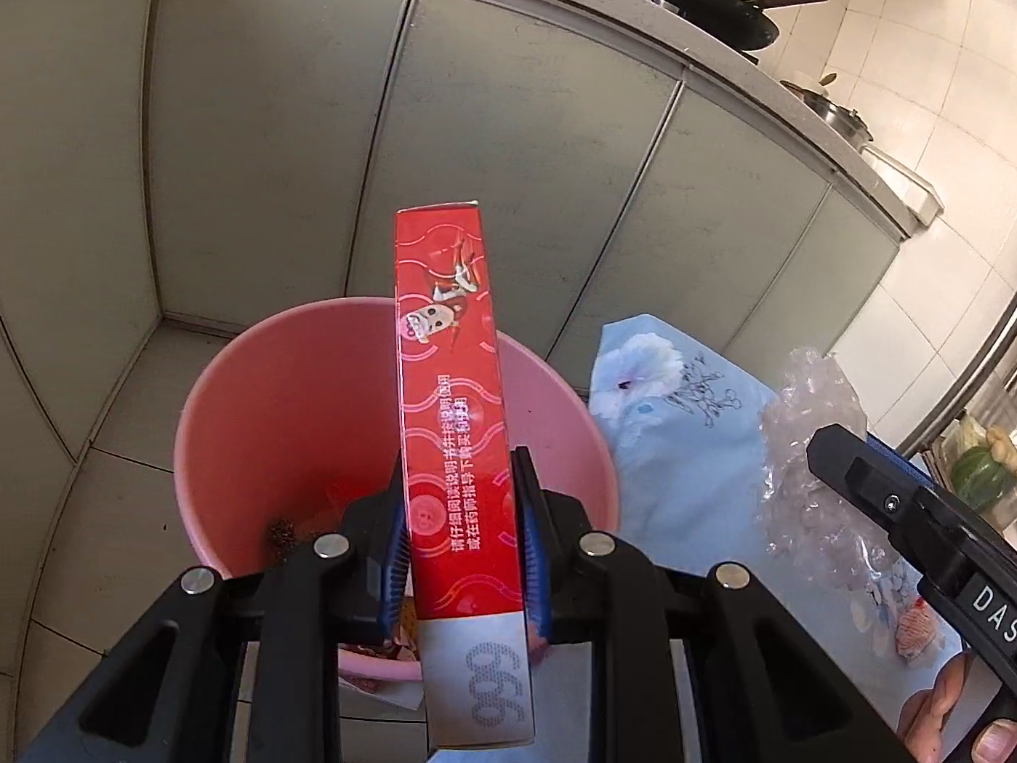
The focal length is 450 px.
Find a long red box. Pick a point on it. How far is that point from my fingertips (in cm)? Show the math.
Where the fingertips would meet: pixel (464, 467), depth ≈ 13.1 cm
Long red box: pixel (459, 484), depth ≈ 9.3 cm
Ahead = object depth - fingertip depth = 9.3 - 13.1 = -3.8 cm
Right of the fingertips ≈ -0.1 cm
Down from the fingertips ≈ -0.6 cm
Straight-line distance = √(ahead² + right² + down²) = √((-3.8)² + (-0.1)² + (-0.6)²) = 3.8 cm
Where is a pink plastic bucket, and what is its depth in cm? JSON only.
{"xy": [288, 428], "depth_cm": 28.5}
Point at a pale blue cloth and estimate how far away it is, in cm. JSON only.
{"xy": [688, 452], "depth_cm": 27.2}
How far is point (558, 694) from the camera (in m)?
0.139
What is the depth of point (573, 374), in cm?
91.3
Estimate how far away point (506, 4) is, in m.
0.449
